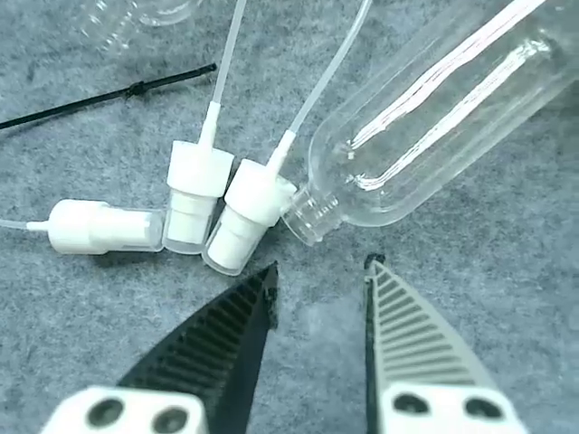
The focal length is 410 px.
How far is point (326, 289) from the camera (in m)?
0.162
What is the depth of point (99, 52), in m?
0.169
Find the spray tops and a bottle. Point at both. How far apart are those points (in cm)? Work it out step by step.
Spray tops: pixel (194, 193), depth ~ 14.9 cm
Bottle: pixel (434, 117), depth ~ 14.8 cm
Gap across the image ~ 9.1 cm
Depth gap = 14.9 - 14.8 = 0.1 cm
Distance = sqrt(gap across the image**2 + depth gap**2) = sqrt(9.1**2 + 0.1**2) = 9.1 cm
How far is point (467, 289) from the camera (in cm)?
15.2
